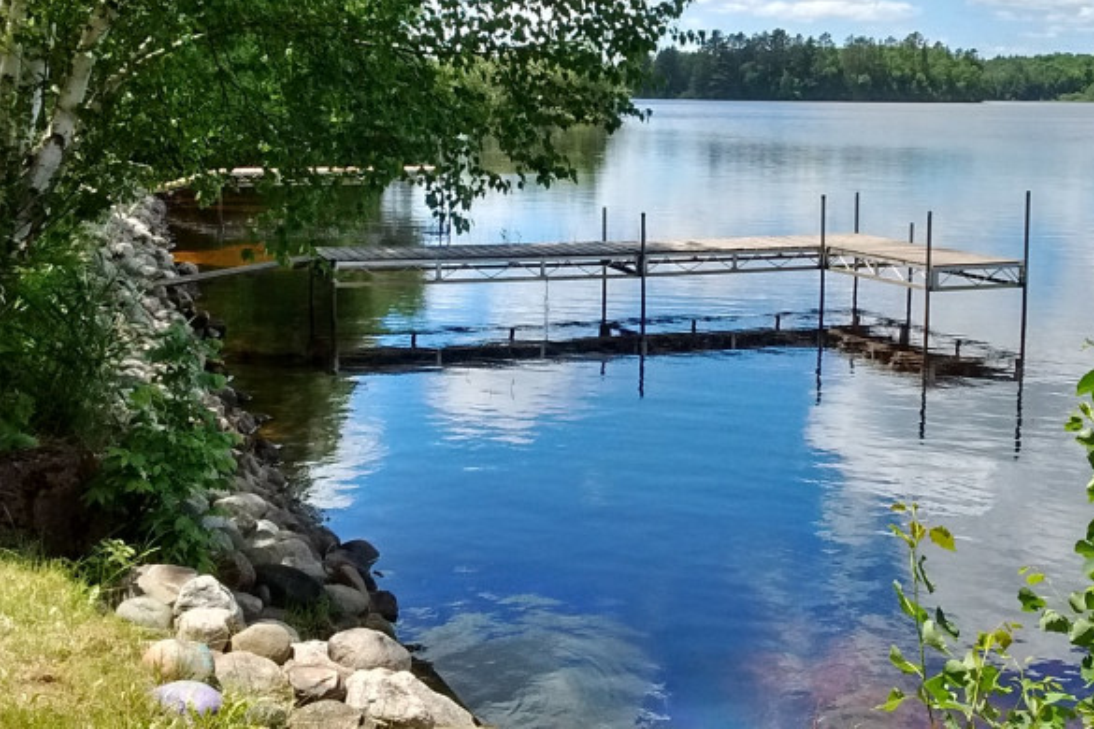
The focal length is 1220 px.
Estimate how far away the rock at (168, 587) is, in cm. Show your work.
Edge pixels: (133, 575), (198, 575)
Physical span ≈ 39.0 cm
Span in the image = 198 − 133 = 65 px
Distance from the camera = focal length × physical span ÷ span in the image = 1220 × 39.0 ÷ 65 = 732.0 cm
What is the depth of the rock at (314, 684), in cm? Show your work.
Edge pixels: (288, 682), (343, 680)
Physical span ≈ 31.5 cm
Span in the image = √((343 − 288)² + (682 − 680)²) = 55 px
Distance from the camera = focal length × physical span ÷ span in the image = 1220 × 31.5 ÷ 55 = 698.7 cm
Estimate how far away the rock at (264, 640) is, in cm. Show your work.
Edge pixels: (233, 635), (291, 653)
Physical span ≈ 36.3 cm
Span in the image = √((291 − 233)² + (653 − 635)²) = 61 px
Distance from the camera = focal length × physical span ÷ span in the image = 1220 × 36.3 ÷ 61 = 726.0 cm
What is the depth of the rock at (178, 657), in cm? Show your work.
Edge pixels: (142, 660), (214, 660)
Physical span ≈ 35.9 cm
Span in the image = 214 − 142 = 72 px
Distance from the camera = focal length × physical span ÷ span in the image = 1220 × 35.9 ÷ 72 = 608.3 cm
